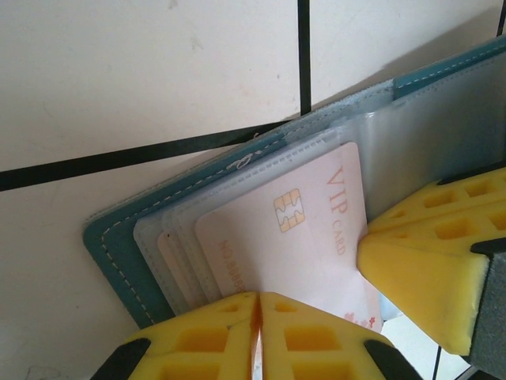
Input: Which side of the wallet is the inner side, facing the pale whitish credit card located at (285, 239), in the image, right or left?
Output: left
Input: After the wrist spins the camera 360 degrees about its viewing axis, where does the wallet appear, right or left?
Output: right
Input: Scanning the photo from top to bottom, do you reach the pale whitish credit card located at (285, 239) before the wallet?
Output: no
